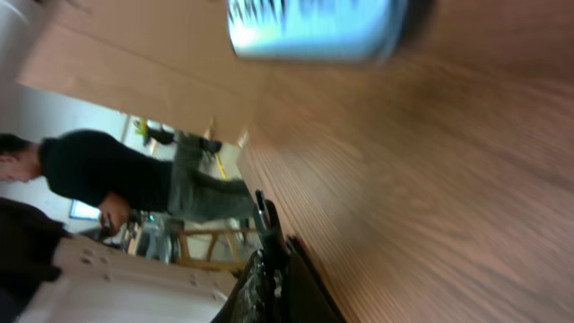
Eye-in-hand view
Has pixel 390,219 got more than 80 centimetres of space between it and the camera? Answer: No
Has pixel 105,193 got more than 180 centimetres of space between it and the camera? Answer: No
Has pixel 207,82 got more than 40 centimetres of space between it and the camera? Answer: Yes
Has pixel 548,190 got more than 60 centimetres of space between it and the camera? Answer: No
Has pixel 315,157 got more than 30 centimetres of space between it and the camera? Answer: Yes
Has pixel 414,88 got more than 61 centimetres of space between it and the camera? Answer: No
